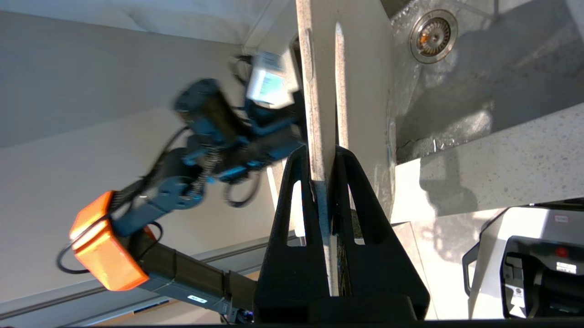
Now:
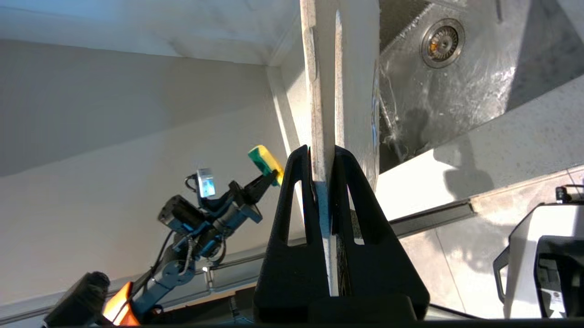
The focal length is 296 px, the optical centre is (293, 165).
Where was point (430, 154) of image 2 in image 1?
[412, 165]
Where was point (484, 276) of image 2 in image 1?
[452, 265]
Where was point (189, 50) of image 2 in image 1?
[154, 24]
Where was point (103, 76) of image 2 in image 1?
[50, 50]
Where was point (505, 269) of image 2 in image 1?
[474, 263]
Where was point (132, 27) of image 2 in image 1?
out of view
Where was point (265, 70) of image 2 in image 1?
[241, 51]
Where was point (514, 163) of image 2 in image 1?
[502, 187]
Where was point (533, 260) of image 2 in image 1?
[501, 258]
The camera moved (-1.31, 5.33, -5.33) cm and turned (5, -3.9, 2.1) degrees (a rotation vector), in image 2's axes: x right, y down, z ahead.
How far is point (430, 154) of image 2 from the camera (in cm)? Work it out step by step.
In image 1: (412, 165)
Lens distortion: small
Corrected for the turn = (412, 165) rotated by (-5, 3.9, -2.1) degrees = (437, 186)
Disparity in y = 186 − 154 = 32 px
Pixels from centre = 186 − 165 = 21 px
Depth = (focal length × move down − pixels from centre × move ahead) ÷ disparity = (296 × 5.33 − 21 × (-5.33)) ÷ 32 = (1577.68 − (-111.93)) ÷ 32 = 1689.61 ÷ 32 = 52.8 cm
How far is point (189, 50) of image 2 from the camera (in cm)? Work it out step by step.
In image 1: (154, 24)
Lens distortion: small
Corrected for the turn = (154, 24) rotated by (-5, 3.9, -2.1) degrees = (178, 62)
Disparity in y = 62 − 50 = 12 px
Pixels from centre = 62 − 165 = -103 px
Depth = (focal length × move down − pixels from centre × move ahead) ÷ disparity = (296 × 5.33 − (-103) × (-5.33)) ÷ 12 = (1577.68 − 548.99) ÷ 12 = 1028.69 ÷ 12 = 85.7 cm
